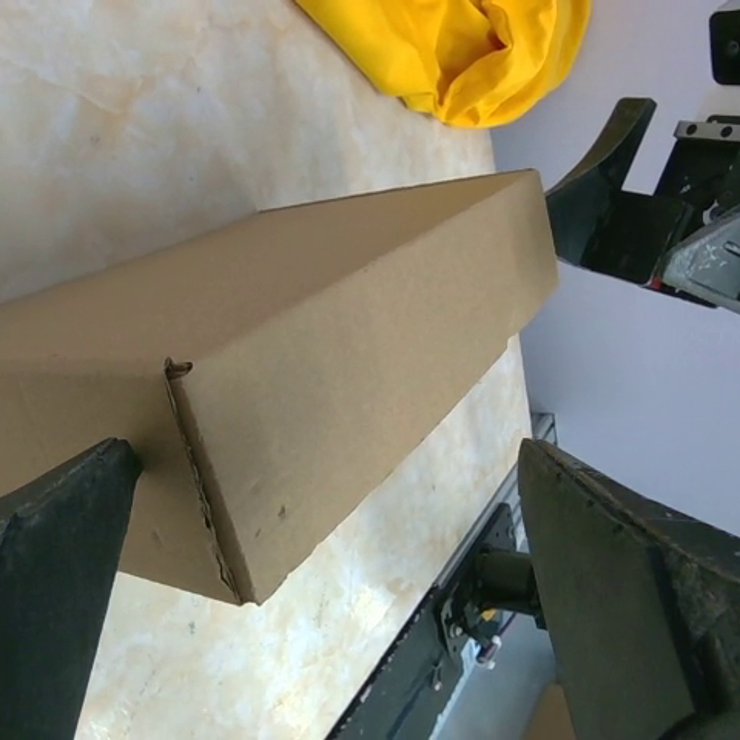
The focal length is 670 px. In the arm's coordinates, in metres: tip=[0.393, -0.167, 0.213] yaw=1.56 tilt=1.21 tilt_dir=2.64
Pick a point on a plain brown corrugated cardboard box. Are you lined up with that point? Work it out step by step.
Plain brown corrugated cardboard box: pixel (273, 350)
Spot straight below the gripper: (271, 455)
Offset right in the picture ~ -0.001 m
Offset up in the picture ~ 0.025 m
Picture right, in the arm's axes = (cos(yaw), sin(yaw)) = (cos(1.56), sin(1.56)) = (0.011, 1.000)
Picture up, in the arm's axes = (-sin(yaw), cos(yaw)) = (-1.000, 0.011)
Move = offset right * picture right + offset up * picture up = -0.001 * (0.011, 1.000) + 0.025 * (-1.000, 0.011) = (-0.025, -0.001) m
Goal = tip + move = (0.393, -0.167) + (-0.025, -0.001) = (0.368, -0.168) m
Length of the move = sqrt((-0.025)**2 + (-0.001)**2) = 0.025 m
Lined up (within 0.02 m)? 0.025 >= 0.02, so no
